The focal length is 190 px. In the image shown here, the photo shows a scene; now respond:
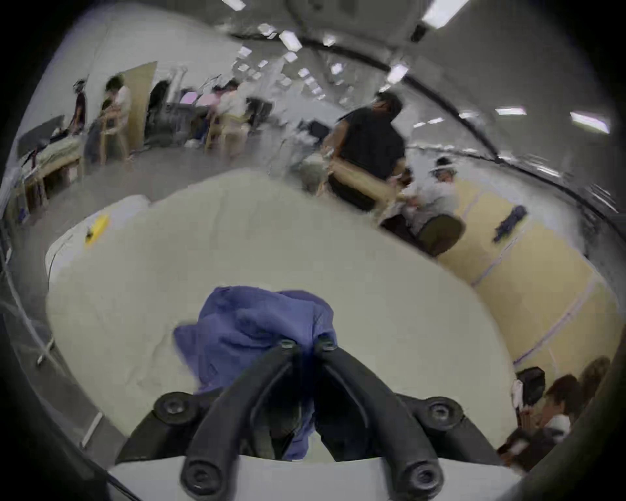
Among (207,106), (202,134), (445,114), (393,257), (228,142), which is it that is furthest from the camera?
(445,114)

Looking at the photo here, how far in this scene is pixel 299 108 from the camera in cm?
584.7

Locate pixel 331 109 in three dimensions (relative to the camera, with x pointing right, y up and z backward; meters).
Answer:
(0.694, 5.484, -5.760)

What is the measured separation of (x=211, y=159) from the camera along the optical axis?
2.259 m

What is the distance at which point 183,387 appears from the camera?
0.202 m

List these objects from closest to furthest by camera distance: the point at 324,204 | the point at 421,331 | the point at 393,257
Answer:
the point at 421,331, the point at 393,257, the point at 324,204

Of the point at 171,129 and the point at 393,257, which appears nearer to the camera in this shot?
the point at 393,257

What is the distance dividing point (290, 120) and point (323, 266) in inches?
300.19

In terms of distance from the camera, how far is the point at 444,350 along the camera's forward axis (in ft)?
1.594

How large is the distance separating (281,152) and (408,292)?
172.0cm

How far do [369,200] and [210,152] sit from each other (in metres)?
2.746

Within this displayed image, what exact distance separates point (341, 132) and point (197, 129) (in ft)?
9.294

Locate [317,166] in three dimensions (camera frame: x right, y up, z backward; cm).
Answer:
(4.2, 88.5, -181.0)

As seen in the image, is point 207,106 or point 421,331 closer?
point 421,331

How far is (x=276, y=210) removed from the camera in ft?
2.411

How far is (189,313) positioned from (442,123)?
819.4 cm

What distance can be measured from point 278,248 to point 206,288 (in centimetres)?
25.7

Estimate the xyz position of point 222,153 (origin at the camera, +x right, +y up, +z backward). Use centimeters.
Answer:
(-144.9, 158.2, -248.8)

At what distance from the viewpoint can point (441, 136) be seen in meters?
4.924

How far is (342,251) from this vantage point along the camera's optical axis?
0.701 metres

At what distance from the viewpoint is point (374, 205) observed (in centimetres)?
128.3

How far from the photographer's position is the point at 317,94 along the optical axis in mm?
5478
